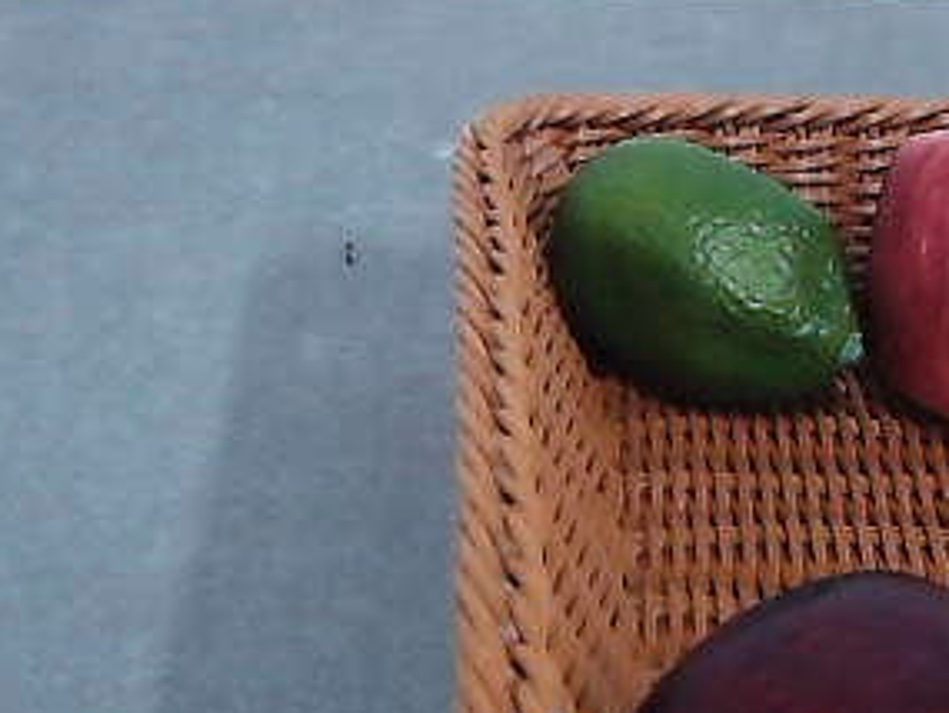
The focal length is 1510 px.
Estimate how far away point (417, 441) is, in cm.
37.8
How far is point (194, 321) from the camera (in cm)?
42.5
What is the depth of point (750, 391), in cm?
35.9
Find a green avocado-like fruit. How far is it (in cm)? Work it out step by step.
Pixel: (697, 271)
Endpoints: (560, 209), (858, 358)
Size in pixels = sqrt((858 - 560)^2 + (358 - 209)^2) = 333 px
Real size ≈ 8.0 cm
Distance = focal length * real size / size in pixels = 1510 * 8.0 / 333 = 36.3 cm
